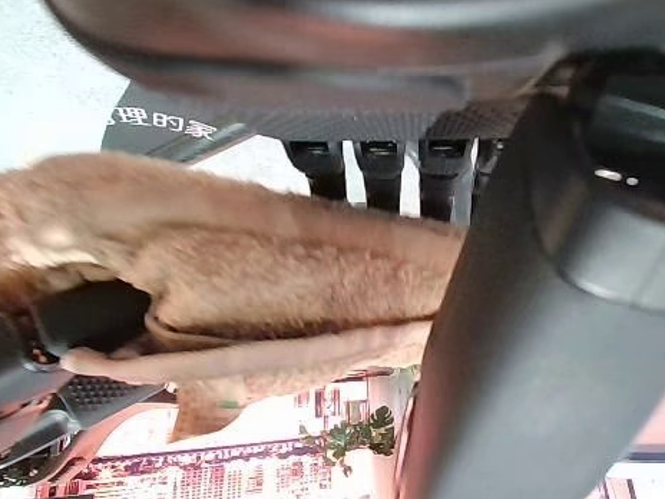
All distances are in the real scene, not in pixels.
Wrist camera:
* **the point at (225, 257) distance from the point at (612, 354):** 98 mm
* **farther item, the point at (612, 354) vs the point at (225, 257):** the point at (225, 257)
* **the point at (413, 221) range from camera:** 128 mm
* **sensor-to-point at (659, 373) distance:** 59 mm
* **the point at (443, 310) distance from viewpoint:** 82 mm
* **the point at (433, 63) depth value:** 54 mm
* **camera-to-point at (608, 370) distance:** 60 mm
